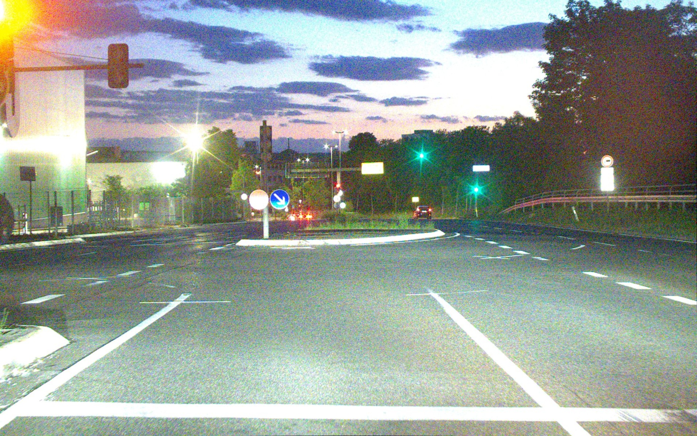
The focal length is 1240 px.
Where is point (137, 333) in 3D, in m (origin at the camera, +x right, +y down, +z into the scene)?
(-2.23, 1.27, 13.26)

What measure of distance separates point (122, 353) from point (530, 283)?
11.1m

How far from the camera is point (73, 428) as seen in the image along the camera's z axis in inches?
309

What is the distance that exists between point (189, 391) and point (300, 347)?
2938 mm

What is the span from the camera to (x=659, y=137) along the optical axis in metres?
72.6

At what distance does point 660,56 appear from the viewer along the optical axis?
66577 mm

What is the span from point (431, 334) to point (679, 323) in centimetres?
331

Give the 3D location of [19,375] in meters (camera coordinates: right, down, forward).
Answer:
(-2.61, 1.29, 9.96)

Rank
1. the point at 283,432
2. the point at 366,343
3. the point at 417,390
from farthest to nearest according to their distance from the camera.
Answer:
the point at 366,343
the point at 417,390
the point at 283,432

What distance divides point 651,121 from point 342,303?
57.6 metres

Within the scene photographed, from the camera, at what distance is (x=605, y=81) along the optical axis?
7573 cm

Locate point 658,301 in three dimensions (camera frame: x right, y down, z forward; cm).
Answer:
(448, 125, 1785)

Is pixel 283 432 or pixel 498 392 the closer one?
pixel 283 432

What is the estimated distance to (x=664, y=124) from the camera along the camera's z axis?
65143 mm

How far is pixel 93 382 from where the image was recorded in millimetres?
9788

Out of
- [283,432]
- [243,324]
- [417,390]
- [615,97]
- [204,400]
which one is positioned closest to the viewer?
[283,432]

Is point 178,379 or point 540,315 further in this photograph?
point 540,315

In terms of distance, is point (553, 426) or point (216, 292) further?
point (216, 292)

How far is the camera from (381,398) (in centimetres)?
926

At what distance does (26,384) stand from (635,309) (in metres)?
9.43

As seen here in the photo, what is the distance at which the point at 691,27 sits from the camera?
212 ft

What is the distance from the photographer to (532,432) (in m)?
7.91

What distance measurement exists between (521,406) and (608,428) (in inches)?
35.5
